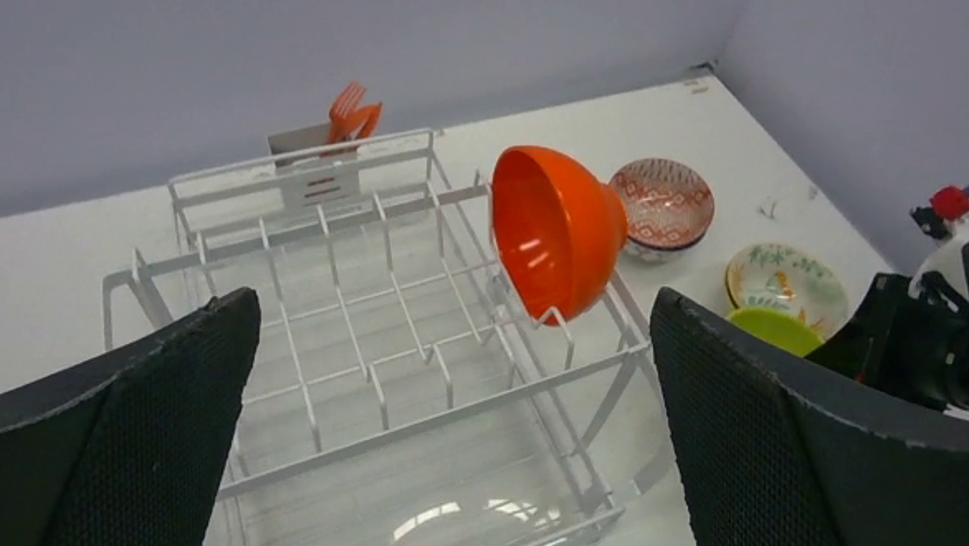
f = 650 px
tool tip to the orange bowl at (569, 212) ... 207 millimetres
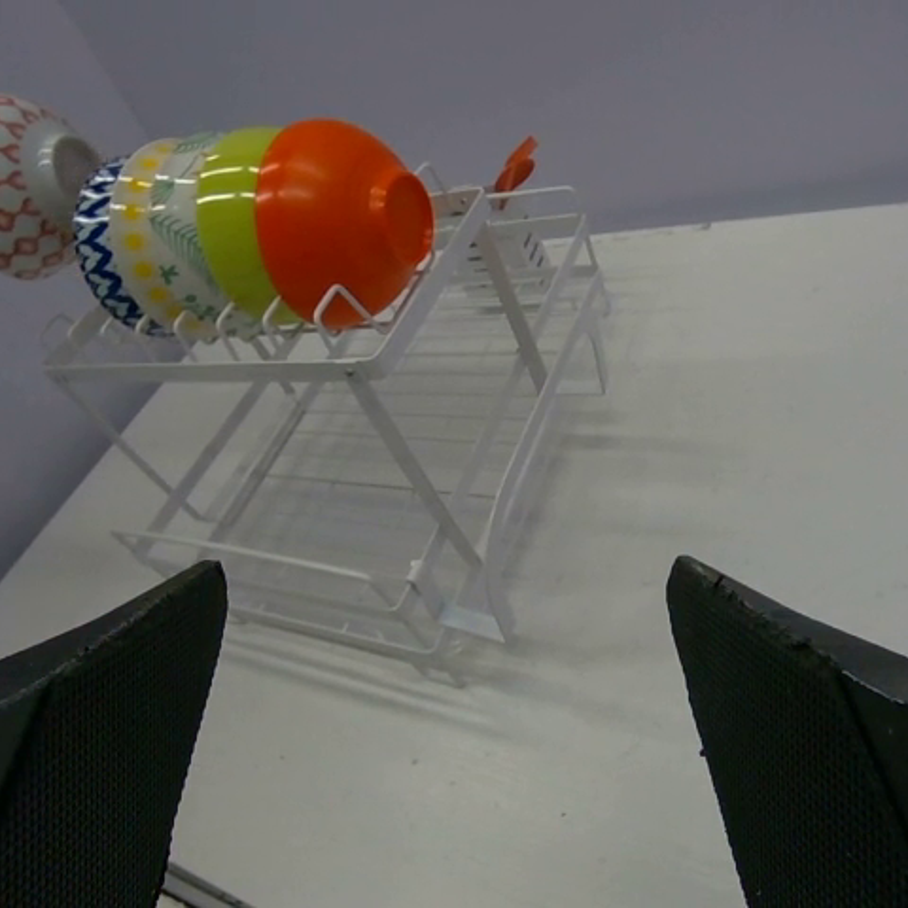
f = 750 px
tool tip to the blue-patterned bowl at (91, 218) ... 391 millimetres
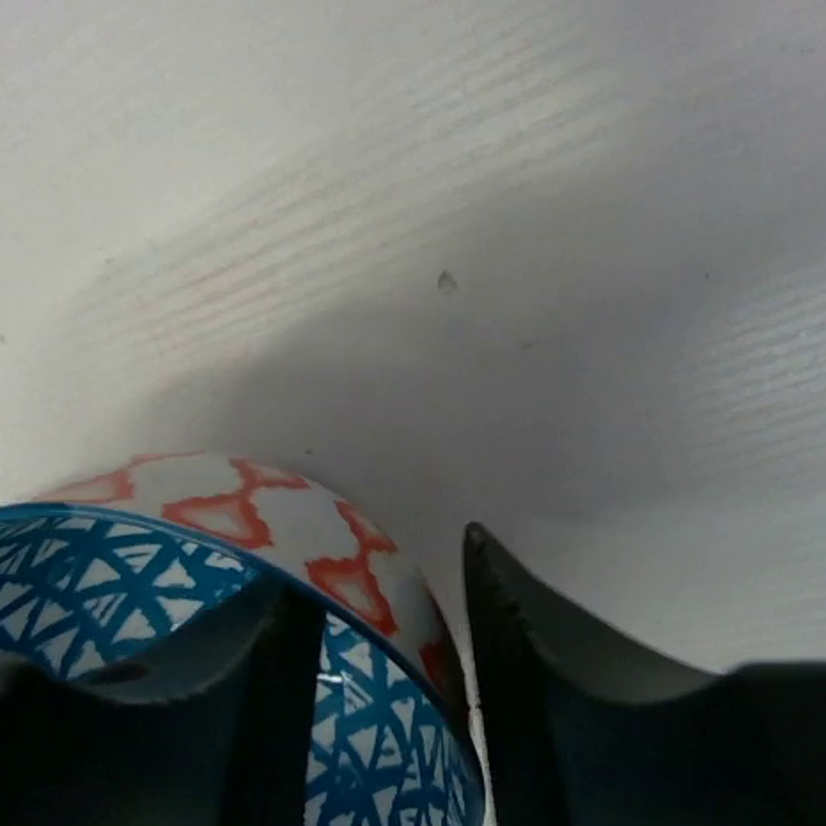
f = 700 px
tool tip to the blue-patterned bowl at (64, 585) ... 77 millimetres
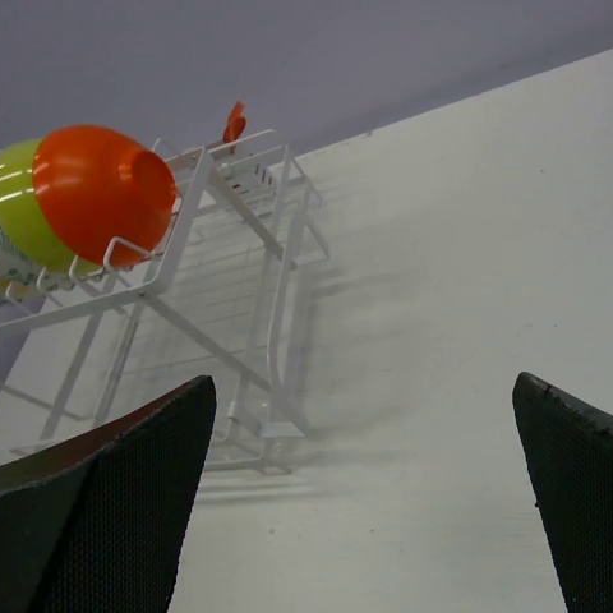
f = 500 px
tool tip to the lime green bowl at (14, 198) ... 339 millimetres
